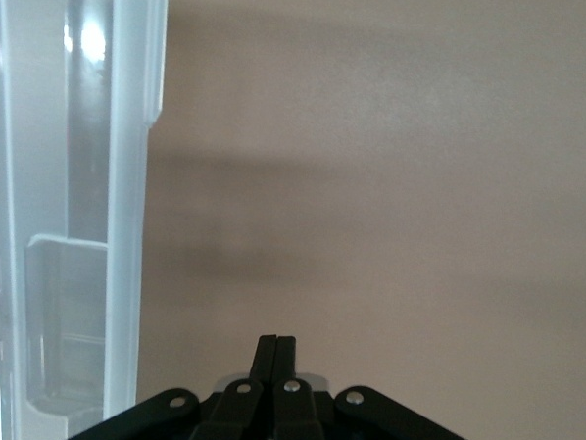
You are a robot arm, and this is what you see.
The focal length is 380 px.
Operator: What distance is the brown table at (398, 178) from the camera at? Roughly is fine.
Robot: ~32 cm
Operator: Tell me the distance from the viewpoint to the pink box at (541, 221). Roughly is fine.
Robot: This photo doesn't show any pink box.
